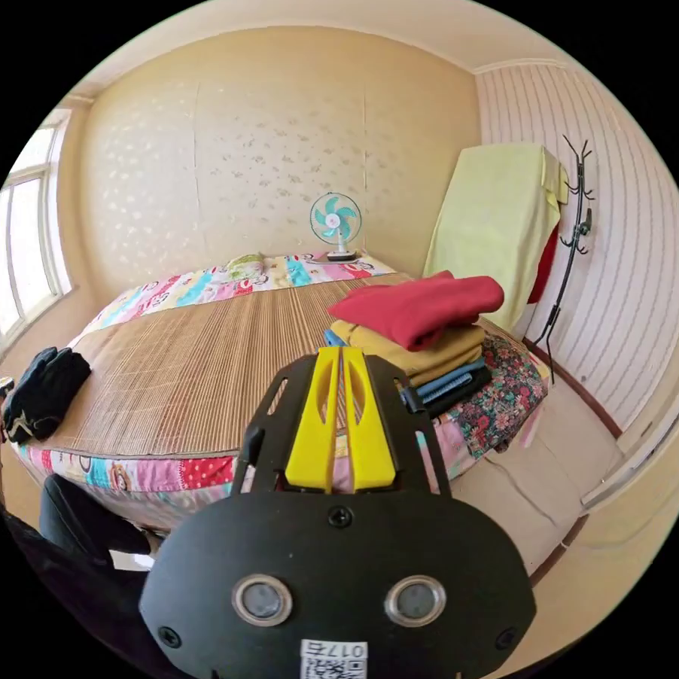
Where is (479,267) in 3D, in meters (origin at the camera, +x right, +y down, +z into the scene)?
(1.053, -0.559, 1.344)

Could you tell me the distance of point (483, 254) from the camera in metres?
1.28

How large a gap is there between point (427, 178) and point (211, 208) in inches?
70.37

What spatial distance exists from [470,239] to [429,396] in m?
1.53

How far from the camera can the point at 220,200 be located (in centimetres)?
127.1

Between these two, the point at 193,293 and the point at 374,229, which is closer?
the point at 193,293

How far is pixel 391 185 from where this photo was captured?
1.46 m

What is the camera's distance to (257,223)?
1455 millimetres

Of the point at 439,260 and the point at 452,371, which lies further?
the point at 439,260

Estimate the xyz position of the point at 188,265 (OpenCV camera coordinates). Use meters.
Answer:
(-1.260, -0.640, 1.446)

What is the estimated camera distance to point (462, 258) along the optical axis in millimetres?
1481

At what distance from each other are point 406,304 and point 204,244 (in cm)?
170.4

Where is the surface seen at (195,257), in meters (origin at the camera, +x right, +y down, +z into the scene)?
(-1.182, -0.696, 1.432)

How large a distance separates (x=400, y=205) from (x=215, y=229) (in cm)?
151.6

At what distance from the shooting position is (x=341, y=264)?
54.67 inches

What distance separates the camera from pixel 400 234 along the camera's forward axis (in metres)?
1.69

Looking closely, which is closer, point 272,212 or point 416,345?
point 416,345

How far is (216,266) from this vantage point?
1.52 metres

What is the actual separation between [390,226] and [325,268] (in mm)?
785

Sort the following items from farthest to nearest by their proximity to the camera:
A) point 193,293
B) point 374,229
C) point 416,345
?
point 374,229 → point 193,293 → point 416,345

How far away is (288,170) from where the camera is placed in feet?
4.25

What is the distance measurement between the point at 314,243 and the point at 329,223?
29.4 centimetres

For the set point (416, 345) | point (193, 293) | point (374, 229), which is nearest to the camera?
point (416, 345)
